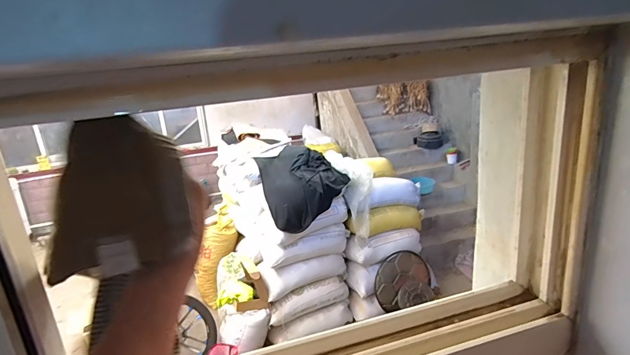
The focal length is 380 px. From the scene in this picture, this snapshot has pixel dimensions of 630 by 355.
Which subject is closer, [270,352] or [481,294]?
[270,352]

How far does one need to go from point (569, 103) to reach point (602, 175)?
3.19 inches

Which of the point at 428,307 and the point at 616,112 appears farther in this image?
the point at 428,307

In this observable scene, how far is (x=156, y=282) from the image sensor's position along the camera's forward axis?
0.298m

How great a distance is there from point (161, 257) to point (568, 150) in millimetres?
420

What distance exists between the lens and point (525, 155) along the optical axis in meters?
0.472

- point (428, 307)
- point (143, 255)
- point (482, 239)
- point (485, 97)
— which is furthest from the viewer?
point (482, 239)

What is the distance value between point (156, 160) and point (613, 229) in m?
0.447

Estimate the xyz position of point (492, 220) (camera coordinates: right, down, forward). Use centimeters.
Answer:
(28.1, 6.8, 60.5)

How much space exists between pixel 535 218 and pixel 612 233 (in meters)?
0.092

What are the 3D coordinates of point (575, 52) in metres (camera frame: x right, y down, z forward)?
(0.237, -0.114, 0.348)

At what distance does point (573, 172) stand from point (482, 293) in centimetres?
19.2

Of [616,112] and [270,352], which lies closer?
[616,112]

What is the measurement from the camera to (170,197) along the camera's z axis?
30.2 cm

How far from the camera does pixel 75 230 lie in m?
0.292

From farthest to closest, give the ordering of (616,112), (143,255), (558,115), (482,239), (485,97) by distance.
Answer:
(482,239) > (485,97) > (558,115) > (616,112) > (143,255)

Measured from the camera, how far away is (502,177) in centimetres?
56.8

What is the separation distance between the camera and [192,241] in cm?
31.1

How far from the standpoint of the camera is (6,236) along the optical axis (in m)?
0.311

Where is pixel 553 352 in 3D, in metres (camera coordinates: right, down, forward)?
(0.286, 0.209, 0.458)

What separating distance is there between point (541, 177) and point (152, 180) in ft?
1.400

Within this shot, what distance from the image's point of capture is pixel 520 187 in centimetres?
49.1

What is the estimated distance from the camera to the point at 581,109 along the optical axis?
387 mm
